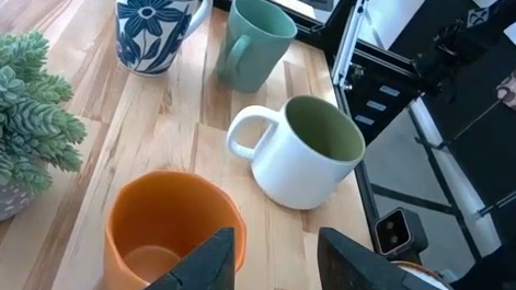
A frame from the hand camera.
Question: To drag the green mug at x=255, y=41 across to the orange mug at x=170, y=238, does it go up or down in the image?
[1] down
[2] up
Answer: [1] down

Question: quick one: does the orange mug at x=170, y=238 move right or left to get to the green mug at x=255, y=41?
[1] right
[2] left
Answer: [1] right

Question: Does the green mug at x=255, y=41 have a width smaller than 11 centimetres?
[1] No
[2] Yes
Answer: [2] Yes

Question: What depth direction, closer to the camera or farther from it, takes the green mug at x=255, y=41 to the orange mug at x=170, y=238?
[1] farther
[2] closer
Answer: [2] closer

